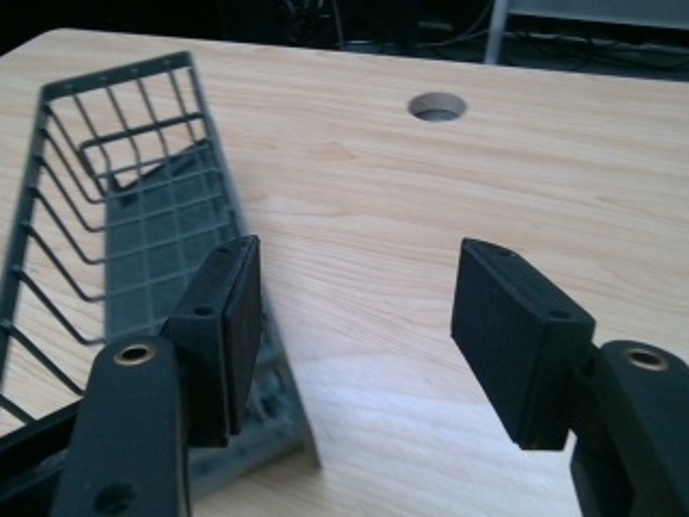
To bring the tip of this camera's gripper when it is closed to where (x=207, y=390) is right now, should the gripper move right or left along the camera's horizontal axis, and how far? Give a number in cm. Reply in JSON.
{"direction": "left", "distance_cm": 2.5}

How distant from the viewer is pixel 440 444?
0.214 m

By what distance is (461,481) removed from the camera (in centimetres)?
20.3

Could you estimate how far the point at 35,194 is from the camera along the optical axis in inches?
8.05

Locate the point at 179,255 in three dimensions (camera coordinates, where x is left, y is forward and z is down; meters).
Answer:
(0.098, 0.272, -0.002)

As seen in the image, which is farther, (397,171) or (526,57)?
(526,57)

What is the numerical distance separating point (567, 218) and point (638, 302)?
0.070m

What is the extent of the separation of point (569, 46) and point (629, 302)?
164.7 cm

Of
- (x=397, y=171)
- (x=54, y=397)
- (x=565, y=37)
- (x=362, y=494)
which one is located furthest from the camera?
(x=565, y=37)

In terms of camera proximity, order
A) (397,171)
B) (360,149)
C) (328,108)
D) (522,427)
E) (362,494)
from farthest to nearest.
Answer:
(328,108) → (360,149) → (397,171) → (362,494) → (522,427)

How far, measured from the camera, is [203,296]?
0.079 meters

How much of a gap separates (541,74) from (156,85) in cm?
37.6

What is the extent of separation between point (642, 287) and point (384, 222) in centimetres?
15.2

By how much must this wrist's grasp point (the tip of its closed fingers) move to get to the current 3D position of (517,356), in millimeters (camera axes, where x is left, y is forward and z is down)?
(-27, -31, 10)

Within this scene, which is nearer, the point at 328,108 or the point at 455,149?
the point at 455,149

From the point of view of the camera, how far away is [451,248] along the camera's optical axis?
0.295 m

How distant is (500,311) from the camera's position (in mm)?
88

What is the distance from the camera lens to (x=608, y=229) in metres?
0.298

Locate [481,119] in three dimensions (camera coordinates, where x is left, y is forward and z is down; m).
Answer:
(-0.112, 0.390, -0.114)

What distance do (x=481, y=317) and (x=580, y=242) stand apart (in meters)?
0.229

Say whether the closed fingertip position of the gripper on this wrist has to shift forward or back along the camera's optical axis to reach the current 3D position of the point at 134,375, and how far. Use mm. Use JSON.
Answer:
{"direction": "back", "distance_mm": 49}

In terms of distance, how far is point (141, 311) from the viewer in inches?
9.83

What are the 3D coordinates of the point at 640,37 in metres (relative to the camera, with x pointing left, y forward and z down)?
(-0.915, 1.490, -0.685)

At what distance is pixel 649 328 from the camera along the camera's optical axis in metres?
0.249

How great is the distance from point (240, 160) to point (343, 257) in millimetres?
138

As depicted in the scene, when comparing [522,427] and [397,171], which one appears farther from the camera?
[397,171]

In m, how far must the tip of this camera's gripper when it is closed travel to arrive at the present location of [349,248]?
0.188
